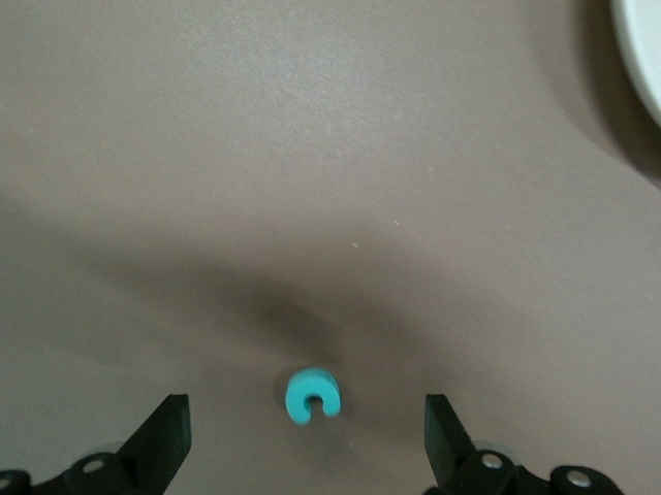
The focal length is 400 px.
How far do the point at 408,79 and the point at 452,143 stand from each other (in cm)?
3.3

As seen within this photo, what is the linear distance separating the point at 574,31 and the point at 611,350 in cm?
14.5

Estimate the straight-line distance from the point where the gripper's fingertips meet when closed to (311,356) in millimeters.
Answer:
26

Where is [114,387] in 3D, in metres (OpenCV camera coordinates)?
(-0.103, 0.063, 0.186)

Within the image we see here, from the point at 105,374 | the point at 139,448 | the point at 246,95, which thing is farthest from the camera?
the point at 105,374

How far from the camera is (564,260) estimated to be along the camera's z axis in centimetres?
18.2

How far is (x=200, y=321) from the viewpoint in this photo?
0.596ft

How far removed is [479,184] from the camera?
17.5 cm

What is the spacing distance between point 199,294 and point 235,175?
0.056 metres

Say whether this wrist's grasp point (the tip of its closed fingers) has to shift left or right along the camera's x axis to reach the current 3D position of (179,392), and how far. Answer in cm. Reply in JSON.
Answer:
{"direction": "left", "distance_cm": 6.3}

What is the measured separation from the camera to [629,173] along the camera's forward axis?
0.574 ft

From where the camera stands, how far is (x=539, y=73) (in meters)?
0.166

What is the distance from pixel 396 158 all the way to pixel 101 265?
5.40 inches

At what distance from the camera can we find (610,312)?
18.7cm

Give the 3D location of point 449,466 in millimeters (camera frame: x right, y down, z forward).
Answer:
(34, 63, 117)

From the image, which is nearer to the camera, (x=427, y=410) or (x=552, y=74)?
(x=427, y=410)

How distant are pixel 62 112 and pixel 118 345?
0.339ft

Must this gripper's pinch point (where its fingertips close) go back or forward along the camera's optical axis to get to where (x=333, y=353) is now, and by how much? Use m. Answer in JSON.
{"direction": "forward", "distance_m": 0.023}

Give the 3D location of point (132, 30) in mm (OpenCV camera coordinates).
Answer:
(-80, -89, 159)

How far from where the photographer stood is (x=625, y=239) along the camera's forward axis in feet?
0.593

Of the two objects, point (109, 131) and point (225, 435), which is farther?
point (225, 435)

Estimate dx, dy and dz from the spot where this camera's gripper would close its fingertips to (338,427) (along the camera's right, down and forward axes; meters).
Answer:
(0.013, 0.023, 0.030)

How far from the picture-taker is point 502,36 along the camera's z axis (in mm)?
163

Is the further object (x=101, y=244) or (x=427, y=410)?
(x=101, y=244)

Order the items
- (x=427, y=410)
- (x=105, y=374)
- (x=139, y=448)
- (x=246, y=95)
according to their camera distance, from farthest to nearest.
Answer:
(x=105, y=374) > (x=246, y=95) > (x=427, y=410) > (x=139, y=448)

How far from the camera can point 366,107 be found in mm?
167
